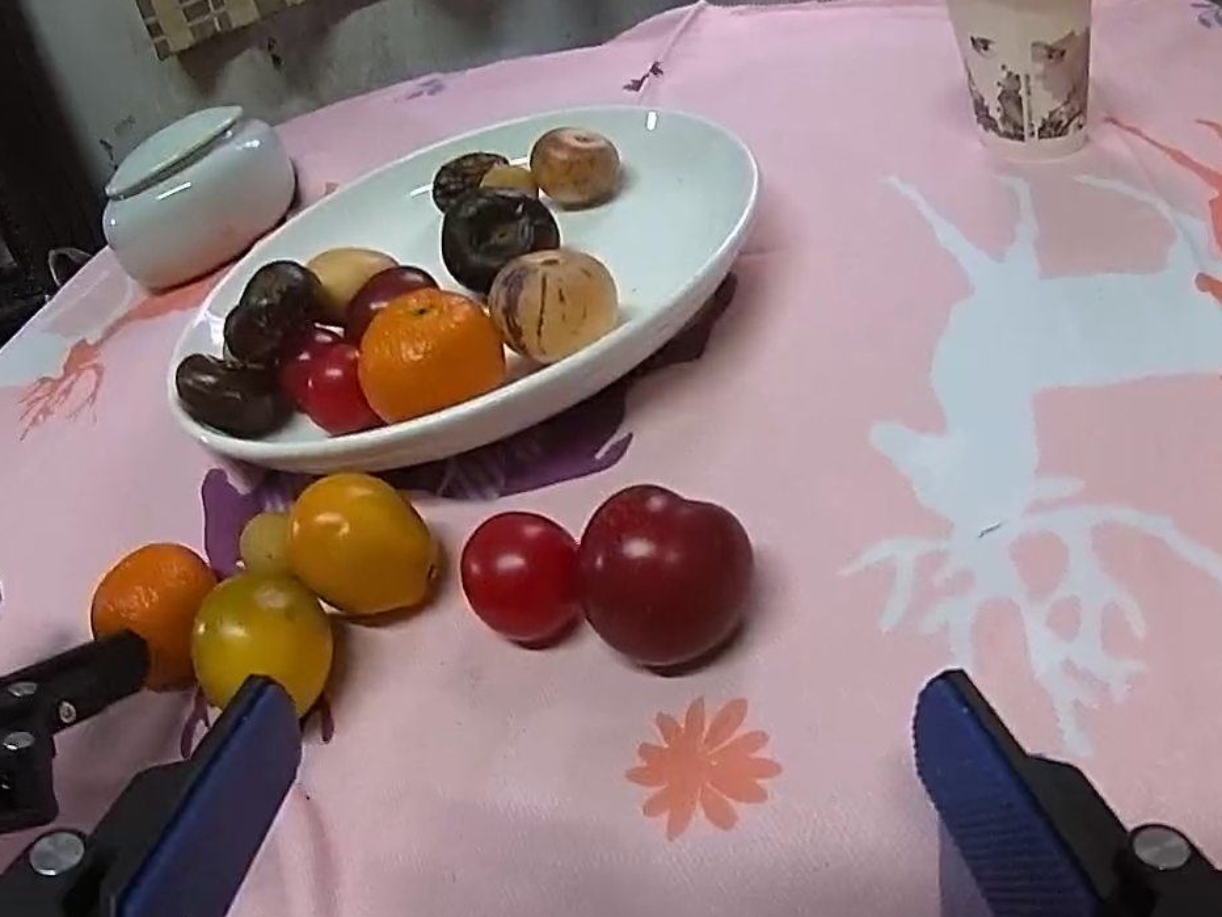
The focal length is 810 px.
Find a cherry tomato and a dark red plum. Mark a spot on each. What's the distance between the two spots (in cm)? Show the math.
Cherry tomato: at (521, 579), depth ≈ 18.9 cm
Dark red plum: at (665, 572), depth ≈ 17.0 cm
Offset across the image ≈ 3.3 cm
Depth offset = 18.9 - 17.0 = 1.9 cm
Straight-line distance = sqrt(offset across the image^2 + depth offset^2) = sqrt(3.3^2 + 1.9^2) = 3.8 cm
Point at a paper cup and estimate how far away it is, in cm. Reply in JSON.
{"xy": [1016, 58], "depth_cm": 27.1}
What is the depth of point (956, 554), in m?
0.182
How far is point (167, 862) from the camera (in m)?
0.070
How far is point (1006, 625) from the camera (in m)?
0.164
